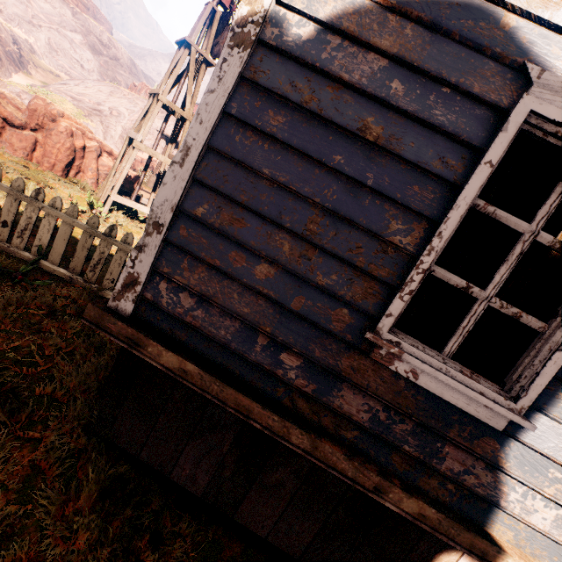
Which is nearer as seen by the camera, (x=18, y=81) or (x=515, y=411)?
(x=515, y=411)

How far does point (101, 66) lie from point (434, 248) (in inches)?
3094

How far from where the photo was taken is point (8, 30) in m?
41.2

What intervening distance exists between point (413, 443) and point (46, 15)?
80668mm

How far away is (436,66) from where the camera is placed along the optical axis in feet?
4.88

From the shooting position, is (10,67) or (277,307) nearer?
(277,307)

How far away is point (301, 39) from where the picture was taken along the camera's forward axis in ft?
5.15

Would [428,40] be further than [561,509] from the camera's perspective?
No

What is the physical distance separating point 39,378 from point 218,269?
6.92 ft

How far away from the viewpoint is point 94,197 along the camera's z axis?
9.27 metres

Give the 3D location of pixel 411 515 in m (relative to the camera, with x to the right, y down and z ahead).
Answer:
(0.78, 1.41, 1.69)

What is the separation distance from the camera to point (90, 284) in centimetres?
363

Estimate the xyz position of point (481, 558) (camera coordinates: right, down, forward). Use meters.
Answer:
(1.19, 1.64, 1.66)

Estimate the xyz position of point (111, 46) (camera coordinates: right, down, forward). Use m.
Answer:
(-35.21, -48.93, 58.53)

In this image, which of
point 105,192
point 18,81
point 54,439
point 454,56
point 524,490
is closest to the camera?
point 454,56

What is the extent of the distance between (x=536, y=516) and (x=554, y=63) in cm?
253

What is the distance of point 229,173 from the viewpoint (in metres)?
1.71

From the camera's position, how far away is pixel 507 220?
1.57 m

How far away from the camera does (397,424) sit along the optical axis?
1.75m

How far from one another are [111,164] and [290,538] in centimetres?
1238

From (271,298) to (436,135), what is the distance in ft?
4.26

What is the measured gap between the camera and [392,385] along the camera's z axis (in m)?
1.72

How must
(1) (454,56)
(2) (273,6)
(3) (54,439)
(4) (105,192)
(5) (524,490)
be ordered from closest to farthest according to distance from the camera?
(1) (454,56)
(2) (273,6)
(5) (524,490)
(3) (54,439)
(4) (105,192)
